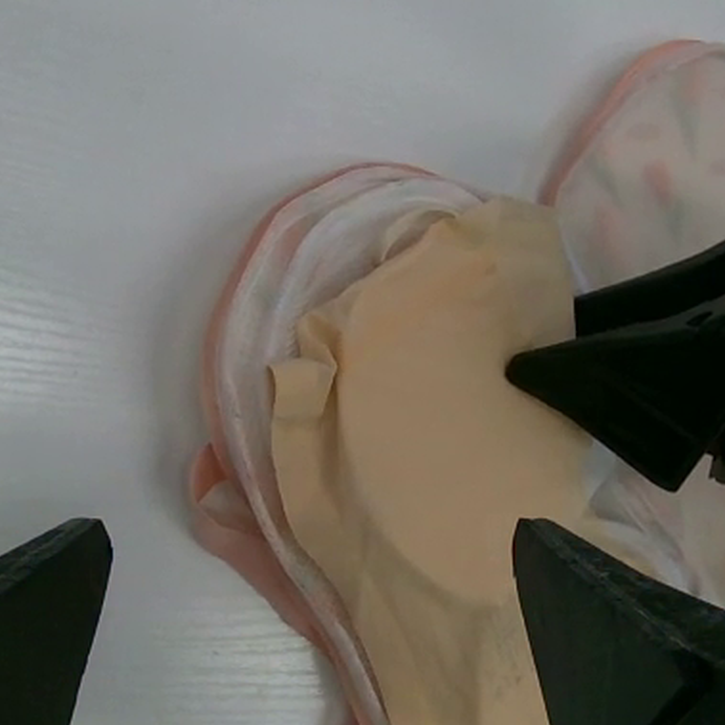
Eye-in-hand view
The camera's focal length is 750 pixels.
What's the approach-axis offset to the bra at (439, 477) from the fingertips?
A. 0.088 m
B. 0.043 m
A. 0.088 m
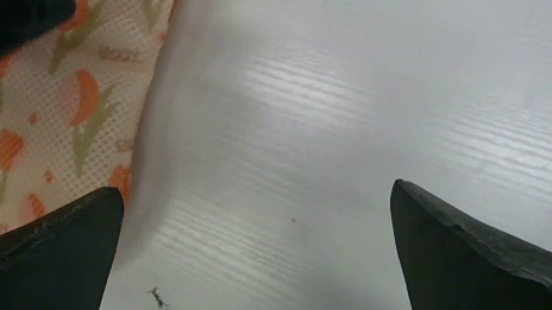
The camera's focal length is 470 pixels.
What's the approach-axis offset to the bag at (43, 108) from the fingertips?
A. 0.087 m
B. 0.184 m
A. 0.087 m
